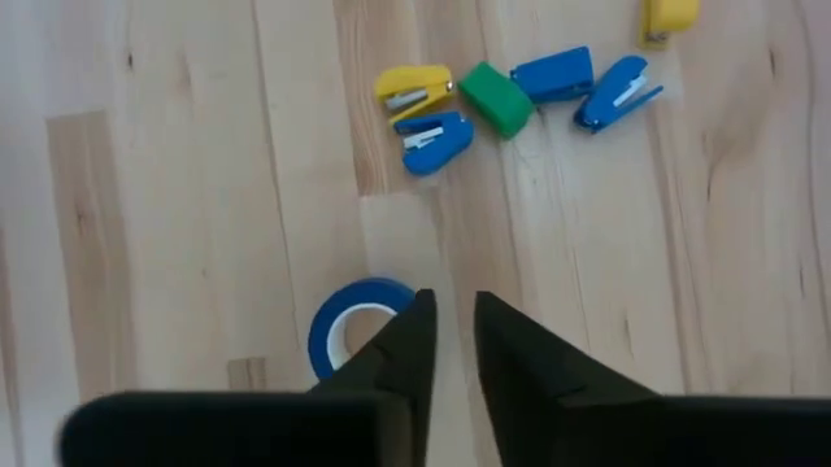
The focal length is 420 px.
What's your best estimate of how long the yellow stapler at pixel column 410, row 86 is?
about 3.6 cm

Measure the width of the yellow stapler at pixel column 410, row 86 from the image.
about 2.3 cm

What's the 3D distance the blue tape roll at pixel column 379, row 293 to the yellow stapler at pixel column 410, row 86?
about 10.3 cm

How far away does the blue tape roll at pixel column 379, row 293 sit from the point where this was shot?
about 20.3 cm

